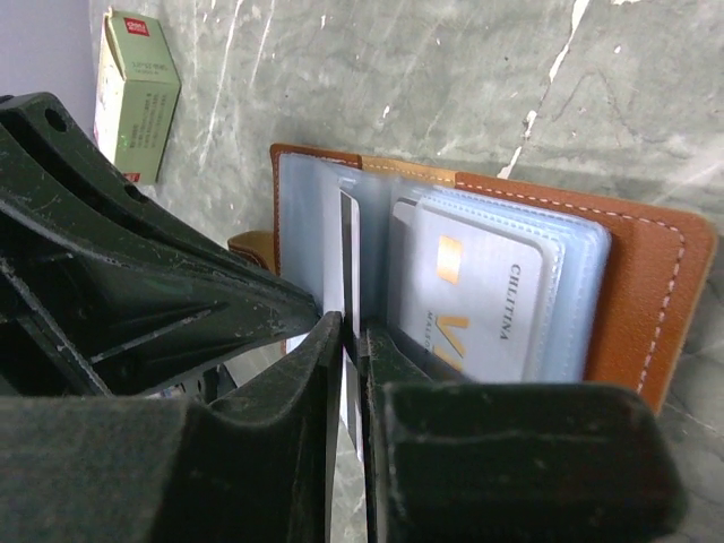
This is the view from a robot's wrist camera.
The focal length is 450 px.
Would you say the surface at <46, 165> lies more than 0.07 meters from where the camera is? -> yes
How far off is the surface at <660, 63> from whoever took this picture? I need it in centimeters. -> 8 centimeters
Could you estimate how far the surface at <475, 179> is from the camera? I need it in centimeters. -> 11 centimeters
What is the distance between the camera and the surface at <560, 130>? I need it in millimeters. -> 99 millimeters
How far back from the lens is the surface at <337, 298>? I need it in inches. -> 6 inches
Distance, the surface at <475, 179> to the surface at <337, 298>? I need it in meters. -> 0.06 meters
